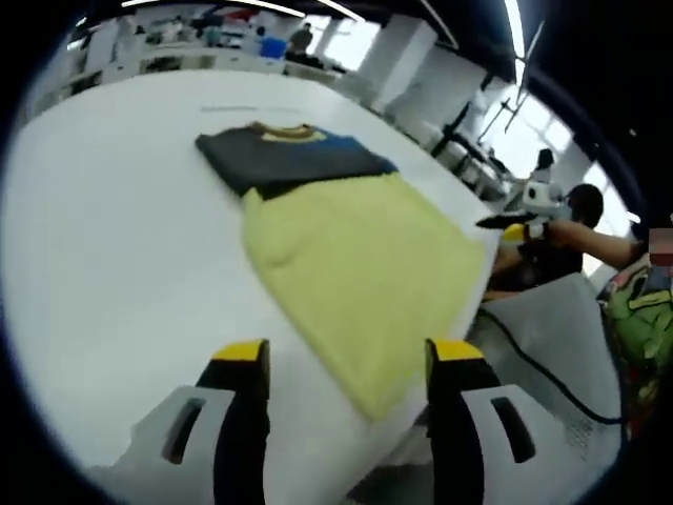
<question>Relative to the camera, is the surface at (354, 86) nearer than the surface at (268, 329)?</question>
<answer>No</answer>
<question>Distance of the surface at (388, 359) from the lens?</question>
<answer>Approximately 6.7 inches</answer>
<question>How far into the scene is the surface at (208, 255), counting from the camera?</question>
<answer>Approximately 6.3 inches</answer>
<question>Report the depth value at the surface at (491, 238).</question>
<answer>Approximately 19.0 inches</answer>
